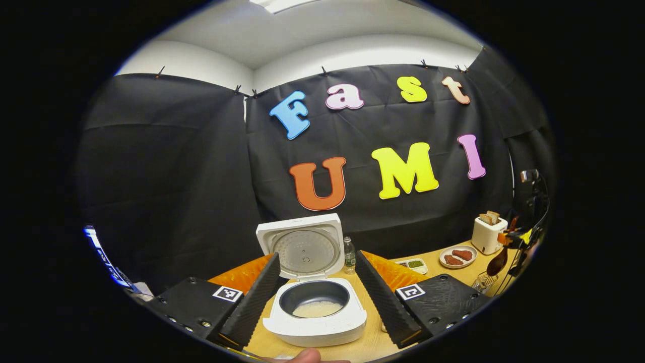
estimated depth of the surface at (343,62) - 89.4cm
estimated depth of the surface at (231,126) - 82.5cm
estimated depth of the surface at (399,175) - 74.1cm
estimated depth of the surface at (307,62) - 102.1cm
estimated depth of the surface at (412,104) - 70.9cm
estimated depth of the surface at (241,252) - 72.9cm
